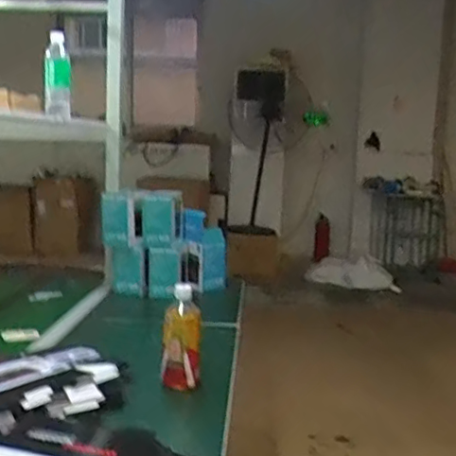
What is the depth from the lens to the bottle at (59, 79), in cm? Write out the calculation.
Edges: (57, 29), (57, 116)
Physical size across the view ≈ 23.6 cm
Apparent size = 116 - 29 = 87 px
Focal length ≈ 590 px
Distance = focal length · physical size / apparent size = 590 · 23.6 / 87 = 160.0 cm
